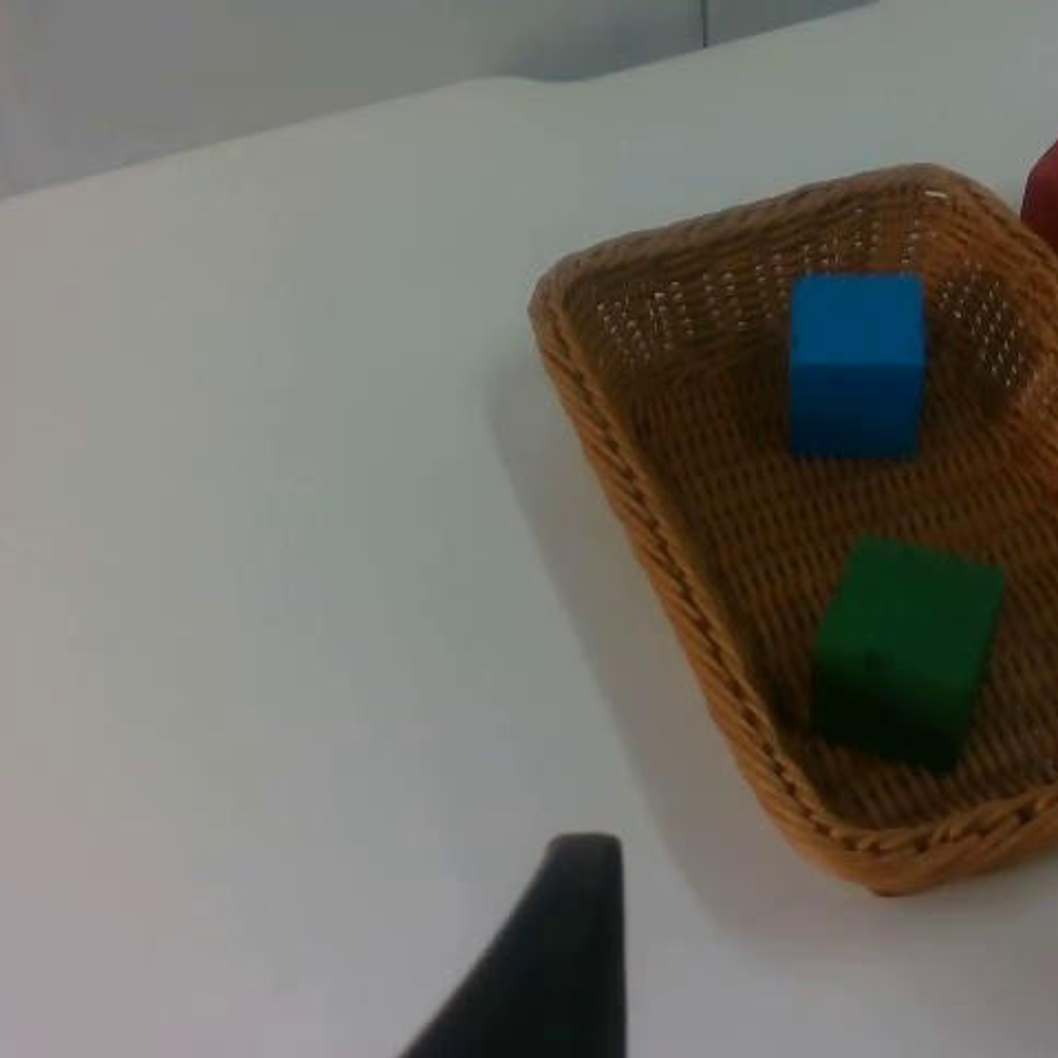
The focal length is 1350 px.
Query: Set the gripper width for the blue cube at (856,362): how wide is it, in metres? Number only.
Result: 0.049
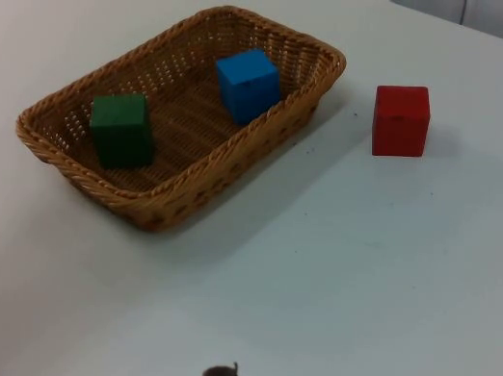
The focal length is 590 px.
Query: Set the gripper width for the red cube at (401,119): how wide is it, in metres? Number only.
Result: 0.051
